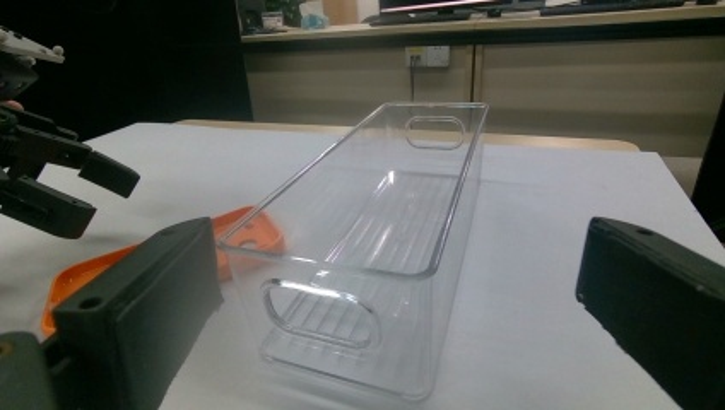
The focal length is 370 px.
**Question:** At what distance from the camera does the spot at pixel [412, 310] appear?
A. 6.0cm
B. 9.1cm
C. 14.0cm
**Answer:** C. 14.0cm

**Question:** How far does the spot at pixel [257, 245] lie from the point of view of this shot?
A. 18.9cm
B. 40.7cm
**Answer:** A. 18.9cm

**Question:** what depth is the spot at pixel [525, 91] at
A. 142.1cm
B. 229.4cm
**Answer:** A. 142.1cm

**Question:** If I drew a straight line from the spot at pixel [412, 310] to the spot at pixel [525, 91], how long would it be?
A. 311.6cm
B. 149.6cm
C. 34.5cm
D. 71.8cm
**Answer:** B. 149.6cm

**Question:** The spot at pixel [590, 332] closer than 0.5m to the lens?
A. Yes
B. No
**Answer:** A. Yes

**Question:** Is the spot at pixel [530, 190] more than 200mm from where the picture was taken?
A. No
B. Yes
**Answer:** B. Yes

